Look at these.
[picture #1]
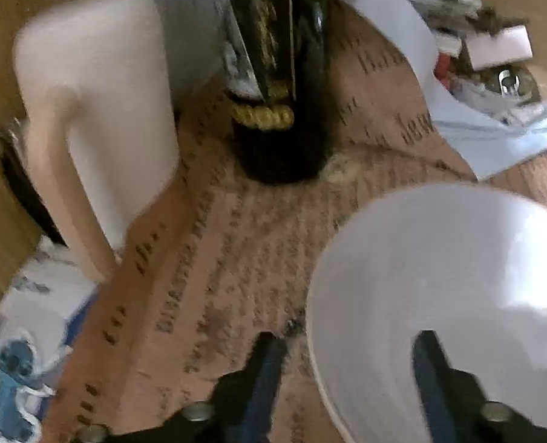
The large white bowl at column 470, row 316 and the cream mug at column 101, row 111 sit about 20.0 centimetres from each other.
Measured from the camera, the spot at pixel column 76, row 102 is 13.6 centimetres away.
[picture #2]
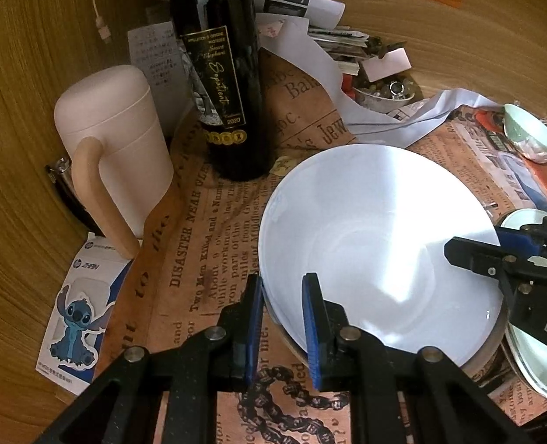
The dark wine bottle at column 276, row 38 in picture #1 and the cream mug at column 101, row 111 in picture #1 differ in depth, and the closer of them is the cream mug.
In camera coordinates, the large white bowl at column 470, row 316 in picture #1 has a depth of 15.6 centimetres.
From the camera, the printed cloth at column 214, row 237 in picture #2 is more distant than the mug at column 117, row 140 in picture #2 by 8.2 centimetres.
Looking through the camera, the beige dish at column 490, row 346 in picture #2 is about 9.3 centimetres away.
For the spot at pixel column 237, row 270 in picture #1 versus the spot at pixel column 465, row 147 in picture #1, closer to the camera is the spot at pixel column 237, row 270 in picture #1.
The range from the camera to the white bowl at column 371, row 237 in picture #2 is 16.7 centimetres.
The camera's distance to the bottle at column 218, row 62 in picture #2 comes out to 18.3 centimetres.
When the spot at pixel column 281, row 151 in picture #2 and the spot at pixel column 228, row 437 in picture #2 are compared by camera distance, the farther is the spot at pixel column 281, row 151 in picture #2.
